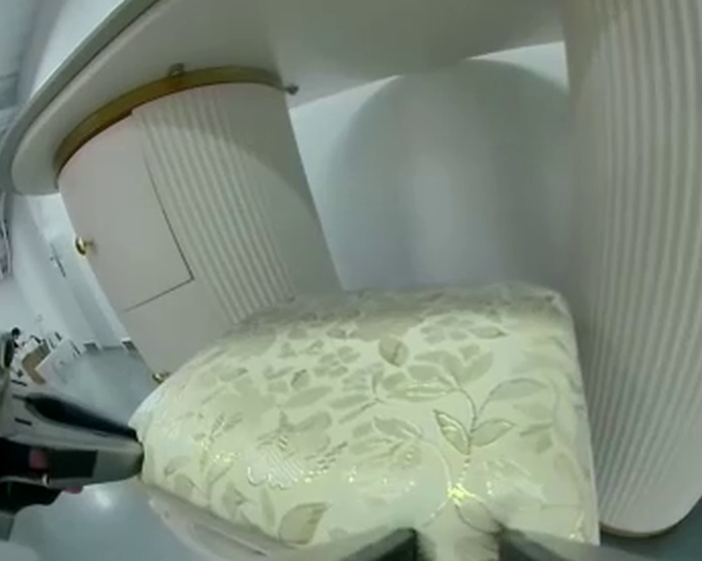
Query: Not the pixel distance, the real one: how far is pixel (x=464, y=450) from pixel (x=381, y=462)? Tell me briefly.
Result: Around 3.4cm.
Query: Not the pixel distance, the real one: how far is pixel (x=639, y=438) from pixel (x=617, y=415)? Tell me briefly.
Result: Around 3.8cm.
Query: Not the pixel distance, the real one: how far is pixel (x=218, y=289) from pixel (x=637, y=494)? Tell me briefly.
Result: Around 62.0cm.
